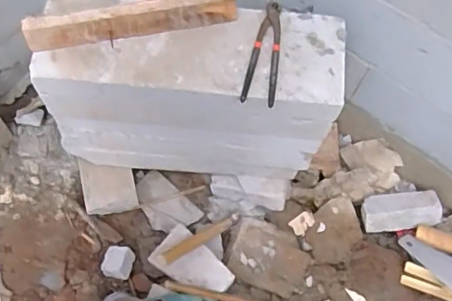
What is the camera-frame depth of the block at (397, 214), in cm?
145.7
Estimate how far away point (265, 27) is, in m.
0.986
